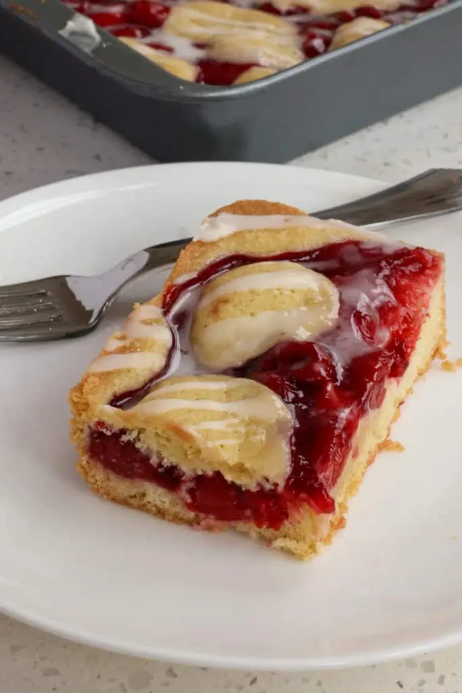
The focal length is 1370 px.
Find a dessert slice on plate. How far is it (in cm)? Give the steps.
Location: (262, 375)
Opposite edges: (112, 499), (420, 248)
Apparent span = √((420 - 112)² + (499 - 248)²) = 397 px
Actual span ≈ 10.8 cm
Depth = focal length × actual span / apparent span = 1370 × 10.8 / 397 = 37.3 cm
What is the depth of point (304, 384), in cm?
36.1
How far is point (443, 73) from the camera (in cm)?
54.6
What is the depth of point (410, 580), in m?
0.344
